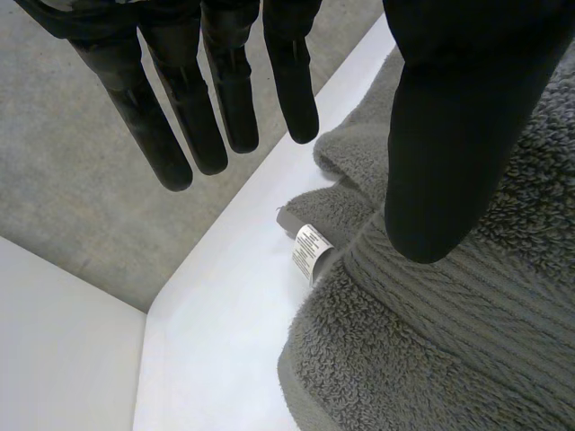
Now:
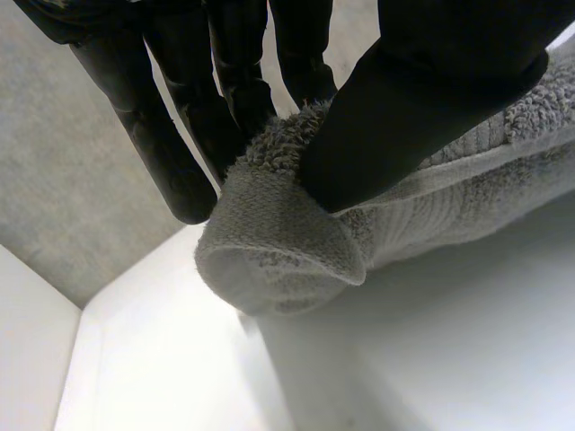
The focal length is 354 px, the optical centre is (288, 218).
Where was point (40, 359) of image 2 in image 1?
[105, 375]
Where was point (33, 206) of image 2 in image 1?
[68, 215]
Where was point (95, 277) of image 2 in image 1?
[151, 276]
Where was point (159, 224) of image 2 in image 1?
[203, 205]
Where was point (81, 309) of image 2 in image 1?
[145, 313]
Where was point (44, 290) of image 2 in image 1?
[101, 300]
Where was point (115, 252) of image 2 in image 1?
[164, 246]
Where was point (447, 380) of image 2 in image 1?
out of view
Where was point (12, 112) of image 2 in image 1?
[16, 117]
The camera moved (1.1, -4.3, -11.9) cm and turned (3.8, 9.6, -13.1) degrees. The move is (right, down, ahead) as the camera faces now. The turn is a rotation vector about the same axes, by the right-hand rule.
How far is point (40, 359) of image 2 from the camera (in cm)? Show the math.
In image 1: (105, 375)
Lens distortion: small
Without the rotation = (105, 375) rotated by (-3.8, -9.6, 13.1) degrees = (-26, 365)
Shift in x = -26 - 40 = -66 px
Pixels from centre = -26 - 288 = -314 px
Depth = (focal length * move right - pixels from centre * move ahead) / shift = (354 * 1.1 - (-314) * (-11.9)) / (-66) = (389.4 - 3736.6) / (-66) = -3347.2 / (-66) = 50.7 cm
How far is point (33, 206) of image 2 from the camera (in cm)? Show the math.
In image 1: (68, 215)
Lens distortion: small
Without the rotation = (68, 215) rotated by (-3.8, -9.6, 13.1) degrees = (-18, 176)
Shift in x = -18 - 33 = -51 px
Pixels from centre = -18 - 288 = -306 px
Depth = (focal length * move right - pixels from centre * move ahead) / shift = (354 * 1.1 - (-306) * (-11.9)) / (-51) = (389.4 - 3641.4) / (-51) = -3252 / (-51) = 63.8 cm
